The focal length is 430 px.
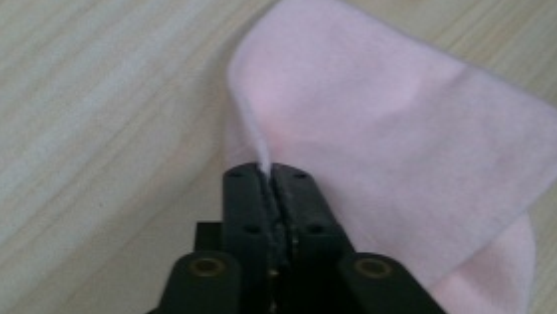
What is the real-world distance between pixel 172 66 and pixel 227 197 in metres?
0.055

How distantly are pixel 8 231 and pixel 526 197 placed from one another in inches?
5.35

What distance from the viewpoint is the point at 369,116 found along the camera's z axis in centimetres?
11.8

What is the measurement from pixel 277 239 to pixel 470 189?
59 mm

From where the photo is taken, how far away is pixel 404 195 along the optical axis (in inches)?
4.43

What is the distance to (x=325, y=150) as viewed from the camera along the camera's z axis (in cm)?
11.4

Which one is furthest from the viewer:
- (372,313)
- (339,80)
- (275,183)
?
(339,80)

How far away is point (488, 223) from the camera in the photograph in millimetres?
112

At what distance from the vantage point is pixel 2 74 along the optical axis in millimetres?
114

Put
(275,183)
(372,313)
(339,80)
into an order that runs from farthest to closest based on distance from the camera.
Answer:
1. (339,80)
2. (275,183)
3. (372,313)

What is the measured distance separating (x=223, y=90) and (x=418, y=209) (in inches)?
2.39

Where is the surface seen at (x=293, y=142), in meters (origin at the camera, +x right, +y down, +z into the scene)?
(0.003, -0.004, 0.113)

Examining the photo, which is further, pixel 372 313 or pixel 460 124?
pixel 460 124

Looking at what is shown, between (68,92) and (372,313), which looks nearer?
(372,313)

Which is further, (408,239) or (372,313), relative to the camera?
(408,239)

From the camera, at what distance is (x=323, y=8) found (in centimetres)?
12.1

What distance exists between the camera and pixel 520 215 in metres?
0.119

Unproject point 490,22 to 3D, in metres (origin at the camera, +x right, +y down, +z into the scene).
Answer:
(0.068, -0.044, 0.152)

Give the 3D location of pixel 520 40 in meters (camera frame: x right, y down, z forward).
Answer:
(0.078, -0.038, 0.153)

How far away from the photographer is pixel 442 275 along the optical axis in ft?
0.353

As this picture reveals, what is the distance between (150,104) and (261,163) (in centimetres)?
4.1

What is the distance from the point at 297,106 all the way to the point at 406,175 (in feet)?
0.108

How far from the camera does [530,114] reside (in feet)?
0.415
